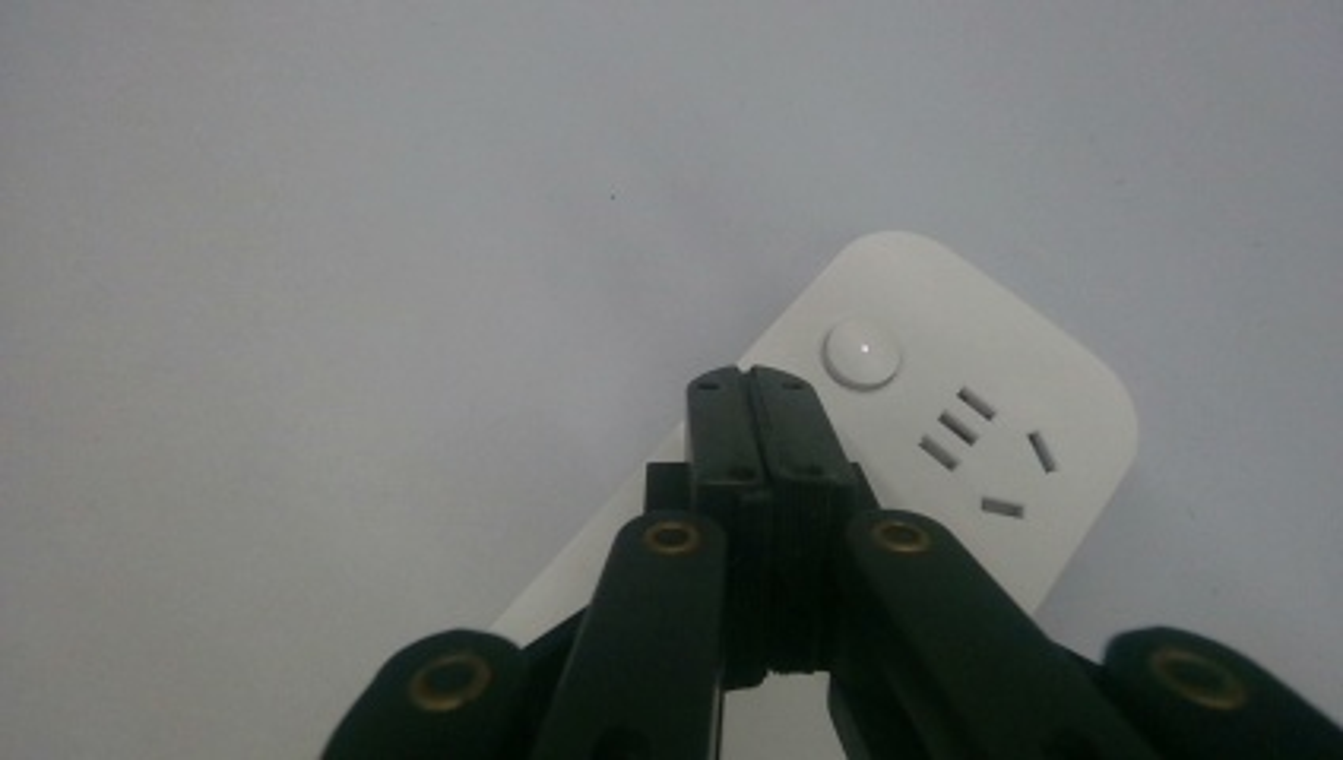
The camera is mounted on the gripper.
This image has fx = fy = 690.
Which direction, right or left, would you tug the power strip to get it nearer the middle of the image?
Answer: left
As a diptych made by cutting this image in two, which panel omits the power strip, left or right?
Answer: left
